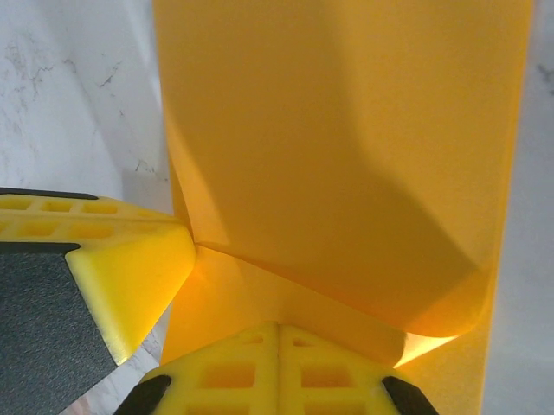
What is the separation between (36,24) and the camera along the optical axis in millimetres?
185

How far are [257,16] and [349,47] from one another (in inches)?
1.07

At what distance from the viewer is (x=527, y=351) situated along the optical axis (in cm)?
5.5

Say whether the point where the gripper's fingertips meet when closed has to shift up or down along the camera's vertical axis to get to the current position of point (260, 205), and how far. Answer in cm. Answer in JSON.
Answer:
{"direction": "up", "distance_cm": 3.7}

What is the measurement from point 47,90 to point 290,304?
7.65 inches

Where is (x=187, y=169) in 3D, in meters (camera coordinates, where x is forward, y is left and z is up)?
(0.109, 0.029, 0.013)

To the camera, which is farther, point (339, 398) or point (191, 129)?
point (191, 129)

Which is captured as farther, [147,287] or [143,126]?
[143,126]

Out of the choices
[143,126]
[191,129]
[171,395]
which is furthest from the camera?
[143,126]

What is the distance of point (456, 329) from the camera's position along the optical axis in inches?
2.41

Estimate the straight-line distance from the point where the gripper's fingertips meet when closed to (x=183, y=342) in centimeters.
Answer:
5.1

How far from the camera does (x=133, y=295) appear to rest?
0.295ft

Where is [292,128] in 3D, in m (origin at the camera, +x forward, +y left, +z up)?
(0.079, -0.004, 0.019)

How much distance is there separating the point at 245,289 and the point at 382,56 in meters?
0.069

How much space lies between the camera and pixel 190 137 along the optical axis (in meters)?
0.106

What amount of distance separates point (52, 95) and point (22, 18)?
0.055 meters

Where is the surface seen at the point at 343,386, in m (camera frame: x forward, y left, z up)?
(0.069, -0.014, -0.036)

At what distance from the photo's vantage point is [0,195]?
0.340 feet

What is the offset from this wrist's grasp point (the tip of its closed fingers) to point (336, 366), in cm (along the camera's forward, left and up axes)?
(-2.3, -1.2, 0.4)

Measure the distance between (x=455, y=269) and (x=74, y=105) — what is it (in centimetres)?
18.3

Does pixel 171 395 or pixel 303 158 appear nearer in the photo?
pixel 171 395

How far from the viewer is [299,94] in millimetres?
76

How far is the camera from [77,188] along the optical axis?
18.7cm

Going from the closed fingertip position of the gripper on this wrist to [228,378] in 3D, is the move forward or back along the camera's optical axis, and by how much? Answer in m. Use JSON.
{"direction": "back", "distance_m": 0.022}

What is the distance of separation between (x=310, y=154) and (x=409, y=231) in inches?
1.06

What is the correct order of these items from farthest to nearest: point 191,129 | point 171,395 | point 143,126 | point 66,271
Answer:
point 143,126 > point 191,129 > point 66,271 > point 171,395

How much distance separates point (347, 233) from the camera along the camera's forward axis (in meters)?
0.073
